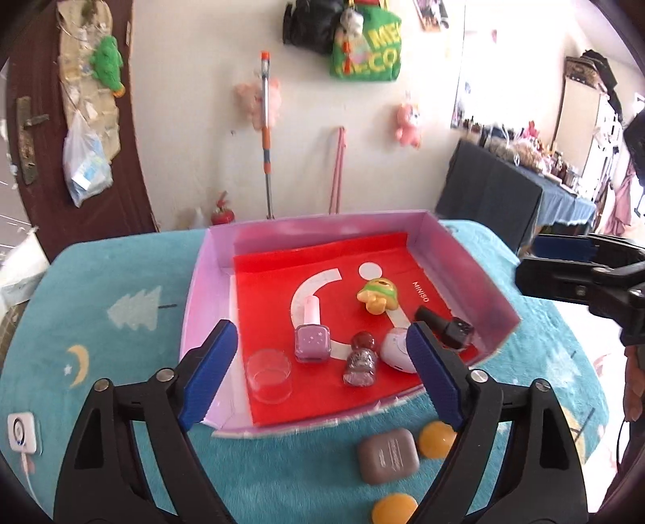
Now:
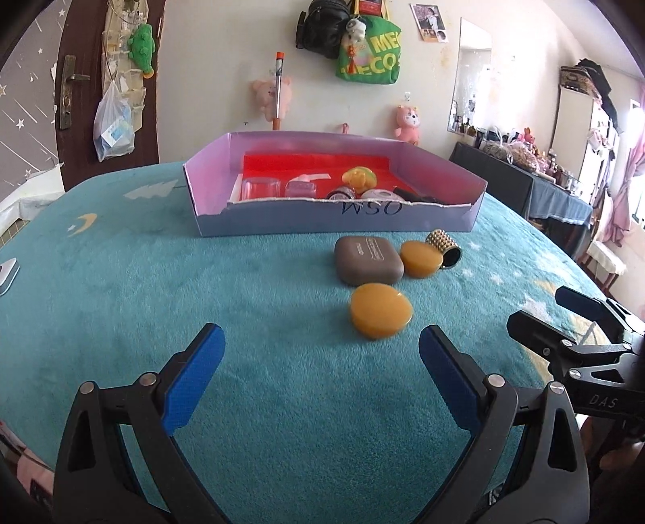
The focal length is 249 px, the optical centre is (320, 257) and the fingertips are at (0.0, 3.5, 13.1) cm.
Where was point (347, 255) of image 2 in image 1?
[370, 467]
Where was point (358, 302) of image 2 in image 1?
[379, 515]
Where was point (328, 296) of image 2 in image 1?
[353, 496]
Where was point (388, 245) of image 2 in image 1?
[408, 445]
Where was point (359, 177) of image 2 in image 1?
[378, 305]
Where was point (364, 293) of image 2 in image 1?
[384, 507]
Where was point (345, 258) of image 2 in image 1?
[368, 470]
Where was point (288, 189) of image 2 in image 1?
[299, 342]
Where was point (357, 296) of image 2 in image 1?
[378, 510]
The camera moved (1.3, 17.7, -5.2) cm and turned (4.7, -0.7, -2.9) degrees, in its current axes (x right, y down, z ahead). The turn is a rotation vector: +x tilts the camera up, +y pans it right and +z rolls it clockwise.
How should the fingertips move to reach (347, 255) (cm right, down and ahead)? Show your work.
Same point in image 1: (370, 467)
Lens distortion: too large to triangulate
Depth ≈ 17.5 cm
Right of the camera = (x - centre x) * depth / focal length = (347 - 320) * 17.5 / 249 = 1.9 cm
Down from the camera = (y - centre y) * depth / focal length = (255 - 257) * 17.5 / 249 = -0.1 cm
From the fingertips = (right, down, depth) - fingertips = (1.9, -0.1, 17.5) - (0.0, 3.5, 13.1) = (1.9, -3.6, 4.4) cm
Would closing now pinch that exact spot? no
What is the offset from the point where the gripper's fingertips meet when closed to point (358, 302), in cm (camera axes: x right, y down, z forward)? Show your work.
Same point in image 1: (379, 515)
Lens distortion: too large to triangulate
Depth ≈ 13.8 cm
Right of the camera = (x - centre x) * depth / focal length = (358 - 320) * 13.8 / 249 = 2.1 cm
Down from the camera = (y - centre y) * depth / focal length = (302 - 257) * 13.8 / 249 = 2.5 cm
From the fingertips = (right, down, depth) - fingertips = (2.1, 2.5, 13.8) - (0.0, 3.5, 13.1) = (2.1, -1.0, 0.7) cm
Would closing now pinch that exact spot? maybe
